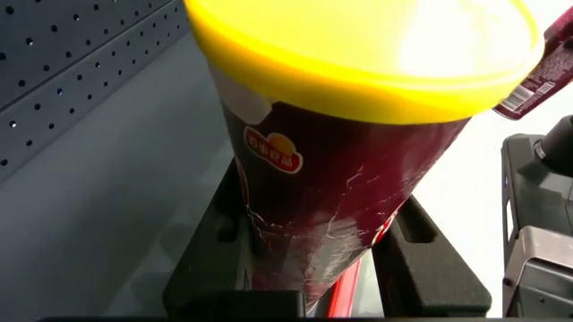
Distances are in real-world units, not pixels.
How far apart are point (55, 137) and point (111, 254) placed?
0.150 m

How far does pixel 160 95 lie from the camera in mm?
352

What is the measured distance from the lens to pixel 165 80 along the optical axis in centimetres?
37.2

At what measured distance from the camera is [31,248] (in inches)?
8.97

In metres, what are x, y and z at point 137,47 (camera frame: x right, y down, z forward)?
(-0.185, -0.150, 0.364)

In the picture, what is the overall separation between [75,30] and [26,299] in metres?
0.236

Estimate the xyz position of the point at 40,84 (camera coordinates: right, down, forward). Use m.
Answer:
(-0.224, -0.077, 0.267)

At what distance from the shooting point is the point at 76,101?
0.996ft

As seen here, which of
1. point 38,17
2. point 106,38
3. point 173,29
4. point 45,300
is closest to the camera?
point 45,300

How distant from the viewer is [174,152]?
0.973ft

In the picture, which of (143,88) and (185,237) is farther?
(143,88)

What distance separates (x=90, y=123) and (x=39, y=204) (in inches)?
3.92

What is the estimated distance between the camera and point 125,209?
25.4 centimetres

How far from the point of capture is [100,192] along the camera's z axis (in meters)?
0.262

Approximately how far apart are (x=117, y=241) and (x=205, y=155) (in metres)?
0.109

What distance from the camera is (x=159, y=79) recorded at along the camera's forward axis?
37.1cm

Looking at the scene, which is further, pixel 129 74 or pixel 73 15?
pixel 129 74

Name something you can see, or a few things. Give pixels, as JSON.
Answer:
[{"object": "maroon can", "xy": [340, 179]}]
